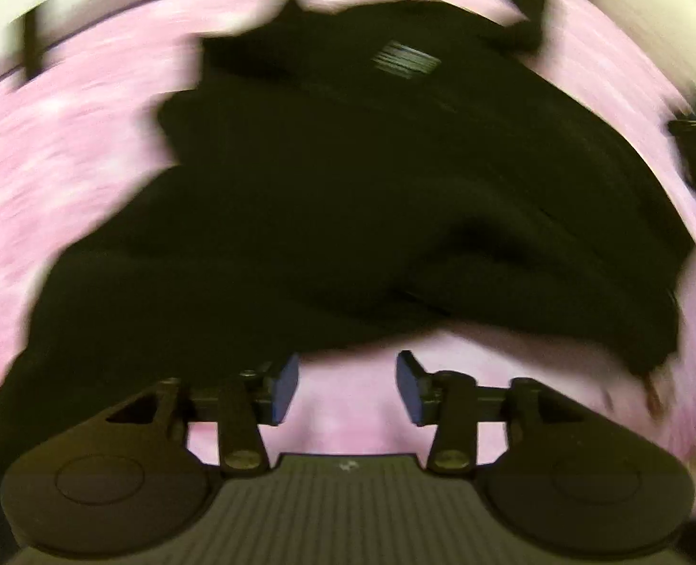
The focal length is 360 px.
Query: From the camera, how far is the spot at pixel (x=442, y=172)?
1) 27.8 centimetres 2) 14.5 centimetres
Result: 1
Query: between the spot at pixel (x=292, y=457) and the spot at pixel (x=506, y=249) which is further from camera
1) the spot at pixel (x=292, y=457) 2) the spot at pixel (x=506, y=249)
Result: 2
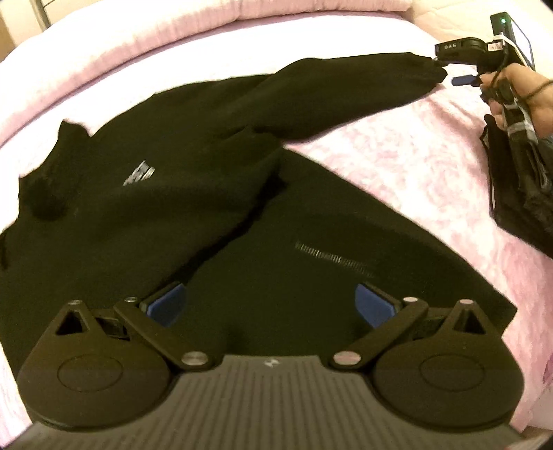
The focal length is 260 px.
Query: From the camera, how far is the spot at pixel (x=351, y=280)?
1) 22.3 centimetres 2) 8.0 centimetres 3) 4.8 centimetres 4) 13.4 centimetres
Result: 1
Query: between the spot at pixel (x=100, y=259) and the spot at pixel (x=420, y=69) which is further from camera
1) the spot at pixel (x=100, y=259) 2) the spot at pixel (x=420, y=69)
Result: 2
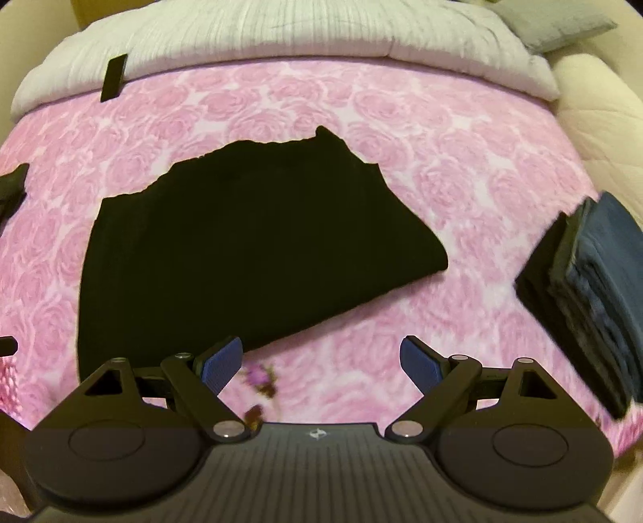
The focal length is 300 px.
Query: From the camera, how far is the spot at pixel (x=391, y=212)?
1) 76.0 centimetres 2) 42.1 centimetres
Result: 2
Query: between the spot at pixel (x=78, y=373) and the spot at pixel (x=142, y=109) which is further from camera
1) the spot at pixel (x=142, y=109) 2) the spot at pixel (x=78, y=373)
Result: 1
